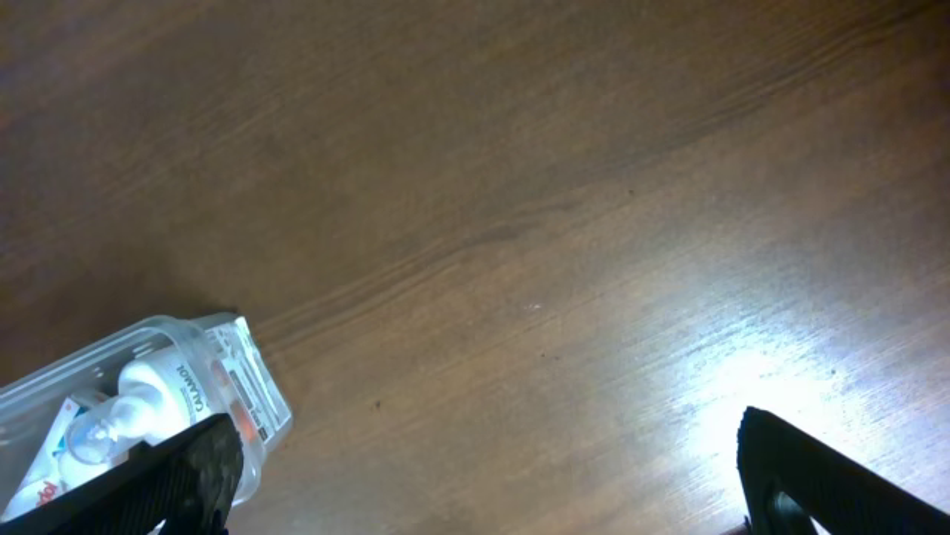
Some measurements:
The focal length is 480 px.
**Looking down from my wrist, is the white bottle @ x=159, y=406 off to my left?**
Yes

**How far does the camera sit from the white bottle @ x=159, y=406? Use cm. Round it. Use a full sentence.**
The camera is separated from the white bottle @ x=159, y=406 by 30 cm.

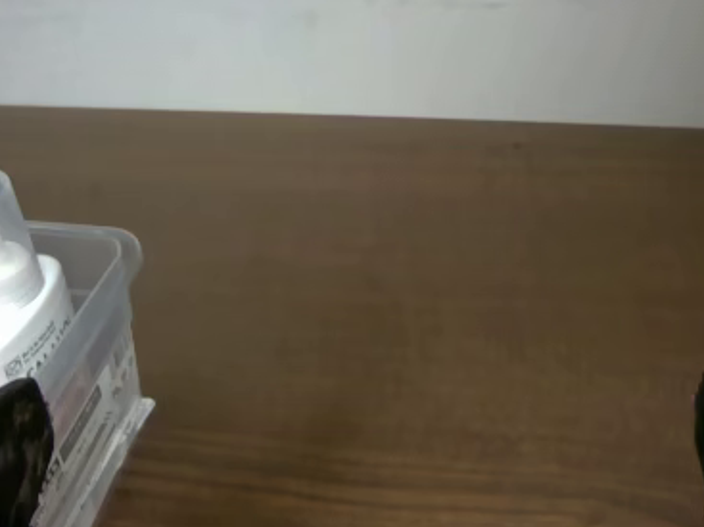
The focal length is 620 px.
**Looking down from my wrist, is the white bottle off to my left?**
Yes

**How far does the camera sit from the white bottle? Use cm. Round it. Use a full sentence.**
The camera is separated from the white bottle by 22 cm.

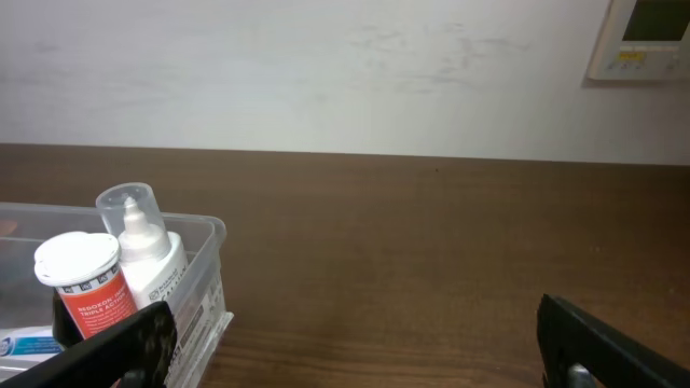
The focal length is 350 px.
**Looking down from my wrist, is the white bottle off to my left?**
Yes

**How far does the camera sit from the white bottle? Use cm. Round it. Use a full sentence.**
The camera is separated from the white bottle by 22 cm.

